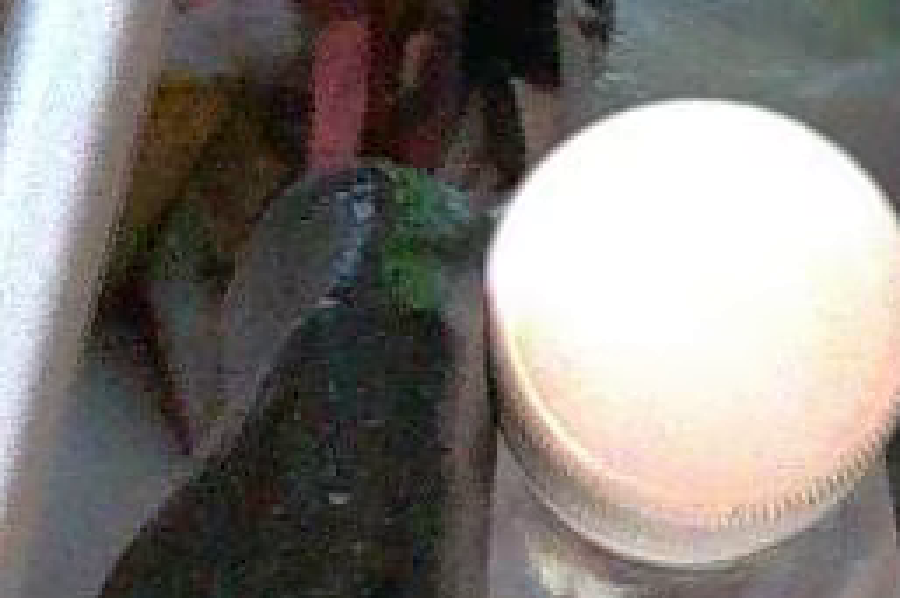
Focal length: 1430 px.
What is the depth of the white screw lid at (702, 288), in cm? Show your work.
True span ≈ 2.9 cm
Edges: (688, 101), (723, 561)
Span in pixels = √((723 − 688)² + (561 − 101)²) = 461 px
Depth = focal length × true span / span in pixels = 1430 × 2.9 / 461 = 9.0 cm
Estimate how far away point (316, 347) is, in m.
0.075
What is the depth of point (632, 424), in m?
0.086
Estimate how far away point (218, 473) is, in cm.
6.9
